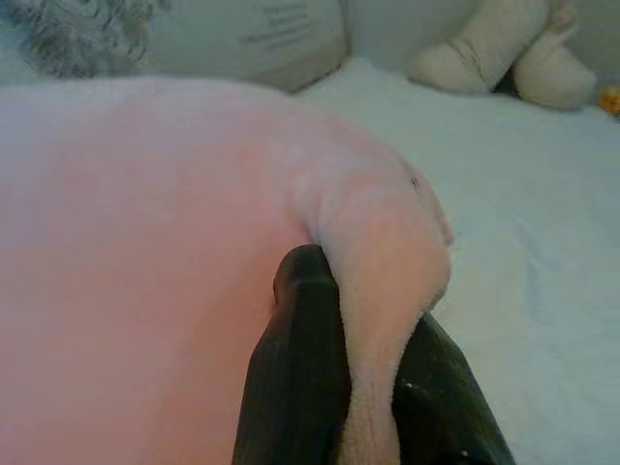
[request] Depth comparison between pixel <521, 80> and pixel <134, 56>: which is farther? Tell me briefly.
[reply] Pixel <521, 80>, I'd say.
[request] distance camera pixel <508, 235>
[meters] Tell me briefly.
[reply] Maybe 0.508 meters.
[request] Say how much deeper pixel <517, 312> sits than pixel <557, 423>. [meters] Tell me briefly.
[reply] Something like 0.088 meters.
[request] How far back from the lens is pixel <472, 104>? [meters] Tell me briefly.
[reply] Roughly 0.927 meters from the viewpoint.
